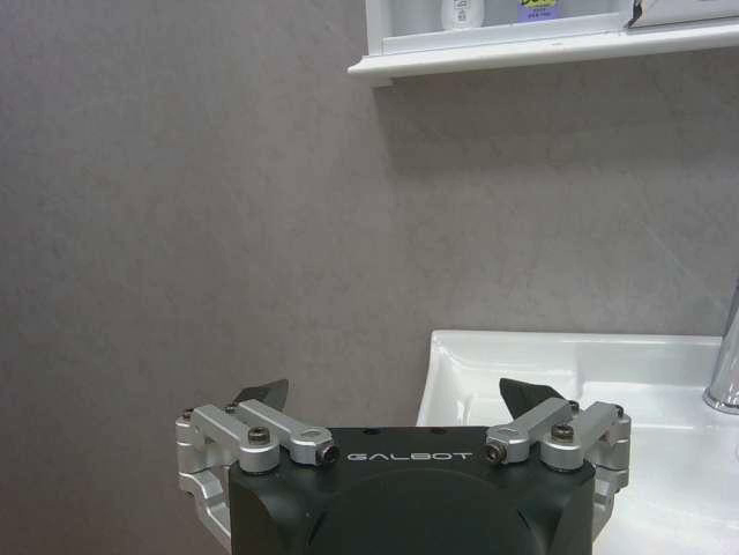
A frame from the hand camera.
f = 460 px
1. Is the separation between pixel x=573, y=235 and the camera under 100 centimetres?
Yep
2. Give me the depth of pixel x=42, y=306.
88.7 centimetres, roughly.
3. How far is pixel x=487, y=305 from pixel x=38, y=249?
82.9 centimetres or so.
